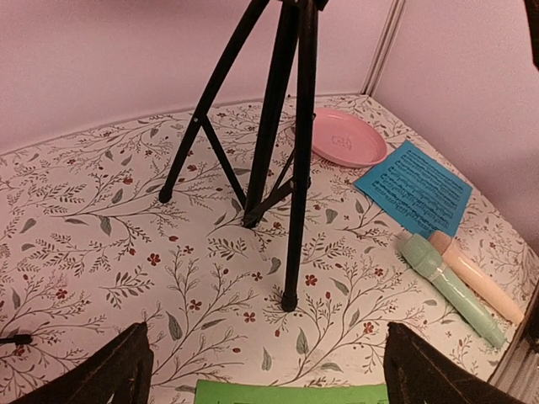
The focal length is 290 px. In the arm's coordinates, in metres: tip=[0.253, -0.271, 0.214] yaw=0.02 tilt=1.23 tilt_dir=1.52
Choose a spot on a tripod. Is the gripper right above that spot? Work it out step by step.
Tripod: pixel (292, 27)
Where the gripper would land: (226, 394)
Error right in the picture ≈ 0.007 m
Error up in the picture ≈ 0.208 m
Picture right, in the arm's axes = (cos(yaw), sin(yaw)) = (cos(0.02), sin(0.02)) = (1.000, 0.020)
Picture up, in the arm's axes = (-sin(yaw), cos(yaw)) = (-0.020, 1.000)
Move = error right · picture right + error up · picture up = 0.007 · (1.000, 0.020) + 0.208 · (-0.020, 1.000) = (0.003, 0.208) m
Target = tip + move = (0.253, -0.271) + (0.003, 0.208) = (0.256, -0.063) m
Distance to move = √(0.003² + 0.208²) = 0.208 m
Lined up (within 0.02 m)? 0.208 ≥ 0.02, so no
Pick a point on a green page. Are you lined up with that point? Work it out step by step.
Green page: pixel (210, 391)
Where the gripper would land: (226, 394)
Error right in the picture ≈ -0.015 m
Error up in the picture ≈ 0.000 m
Picture right, in the arm's axes = (cos(yaw), sin(yaw)) = (cos(0.02), sin(0.02)) = (1.000, 0.020)
Picture up, in the arm's axes = (-sin(yaw), cos(yaw)) = (-0.020, 1.000)
Move = error right · picture right + error up · picture up = -0.015 · (1.000, 0.020) + 0.000 · (-0.020, 1.000) = (-0.015, 0.000) m
Target = tip + move = (0.253, -0.271) + (-0.015, 0.000) = (0.238, -0.271) m
Distance to move = √((-0.015)² + 0.000²) = 0.015 m
Lined up (within 0.02 m)? 0.015 < 0.02, so yes
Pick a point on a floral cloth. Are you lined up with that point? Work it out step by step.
Floral cloth: pixel (99, 258)
Where the gripper would land: (226, 394)
Error right in the picture ≈ -0.171 m
Error up in the picture ≈ 0.135 m
Picture right, in the arm's axes = (cos(yaw), sin(yaw)) = (cos(0.02), sin(0.02)) = (1.000, 0.020)
Picture up, in the arm's axes = (-sin(yaw), cos(yaw)) = (-0.020, 1.000)
Move = error right · picture right + error up · picture up = -0.171 · (1.000, 0.020) + 0.135 · (-0.020, 1.000) = (-0.174, 0.132) m
Target = tip + move = (0.253, -0.271) + (-0.174, 0.132) = (0.079, -0.139) m
Distance to move = √((-0.174)² + 0.132²) = 0.218 m
Lined up (within 0.02 m)? 0.218 ≥ 0.02, so no
